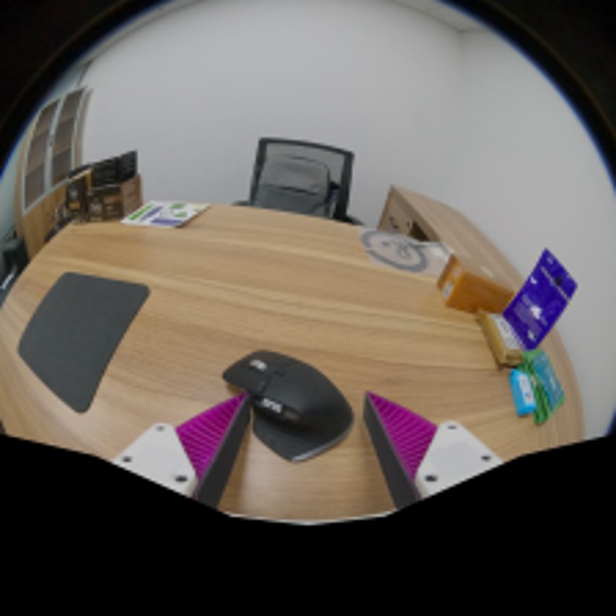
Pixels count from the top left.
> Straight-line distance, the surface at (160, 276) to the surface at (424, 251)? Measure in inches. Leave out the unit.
21.9
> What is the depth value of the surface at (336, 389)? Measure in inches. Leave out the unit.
8.0
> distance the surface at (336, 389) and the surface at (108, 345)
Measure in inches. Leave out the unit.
10.3
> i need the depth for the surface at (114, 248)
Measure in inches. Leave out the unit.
13.3
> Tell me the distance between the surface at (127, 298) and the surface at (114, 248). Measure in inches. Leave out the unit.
7.1
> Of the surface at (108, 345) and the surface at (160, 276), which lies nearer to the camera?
surface at (108, 345)
